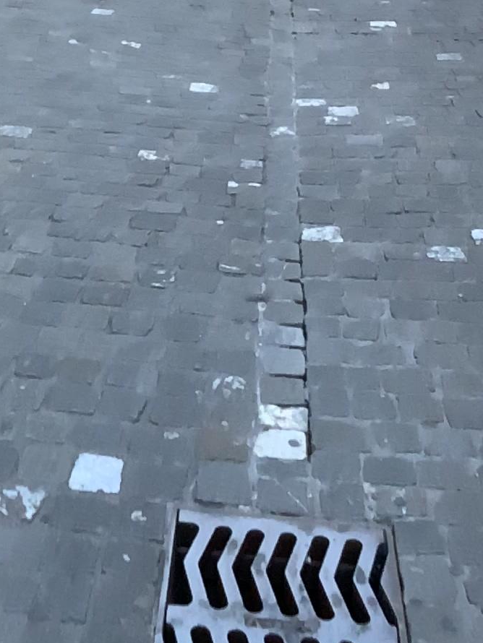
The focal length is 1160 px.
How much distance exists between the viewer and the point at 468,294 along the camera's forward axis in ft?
9.29

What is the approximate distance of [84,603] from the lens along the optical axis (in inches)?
72.9

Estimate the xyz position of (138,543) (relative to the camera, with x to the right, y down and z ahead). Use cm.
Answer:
(-17, 37, 199)

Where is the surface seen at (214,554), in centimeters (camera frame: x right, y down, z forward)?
(-5, 40, 206)

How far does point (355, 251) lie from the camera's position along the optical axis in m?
3.04

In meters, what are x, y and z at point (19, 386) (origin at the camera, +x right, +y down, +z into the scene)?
(-0.45, 0.13, 2.35)

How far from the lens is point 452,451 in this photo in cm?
226

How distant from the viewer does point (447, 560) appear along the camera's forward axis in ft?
6.58

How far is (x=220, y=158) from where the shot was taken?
141 inches

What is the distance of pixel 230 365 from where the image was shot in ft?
8.21

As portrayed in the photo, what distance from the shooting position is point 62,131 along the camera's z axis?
3.67 meters

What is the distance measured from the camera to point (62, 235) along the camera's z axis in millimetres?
2988
